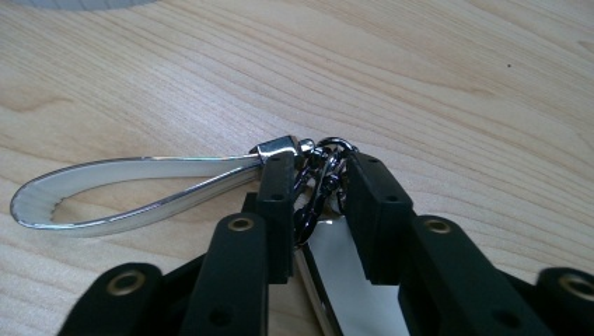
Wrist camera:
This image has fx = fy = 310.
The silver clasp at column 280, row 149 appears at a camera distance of 10.0 centimetres.
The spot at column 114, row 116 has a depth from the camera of 11.9 centimetres.
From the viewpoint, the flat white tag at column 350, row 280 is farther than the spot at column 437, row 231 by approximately 2.1 centimetres.
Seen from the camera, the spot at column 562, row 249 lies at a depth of 12.4 centimetres.
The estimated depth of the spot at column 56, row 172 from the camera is 10.8 centimetres.
